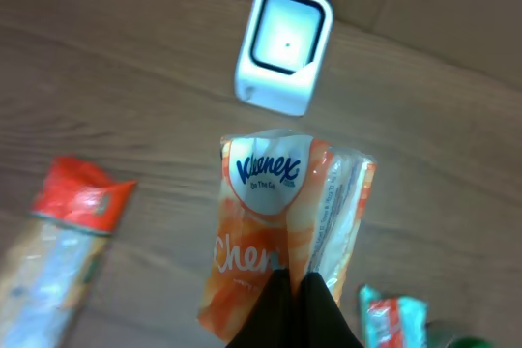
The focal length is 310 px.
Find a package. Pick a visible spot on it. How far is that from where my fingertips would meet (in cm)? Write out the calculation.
Where the fingertips would meet: at (300, 287), depth ≈ 9.5 cm
Package: at (43, 279), depth ≈ 31.5 cm
Ahead = object depth - fingertip depth = 31.5 - 9.5 = 22.0 cm
Right of the fingertips ≈ -26.1 cm
Down from the fingertips ≈ 7.4 cm
Distance = √(ahead² + right² + down²) = √(22.0² + (-26.1)² + 7.4²) = 34.9 cm
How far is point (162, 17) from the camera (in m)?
0.416
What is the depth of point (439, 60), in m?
0.447
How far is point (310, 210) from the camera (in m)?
0.092
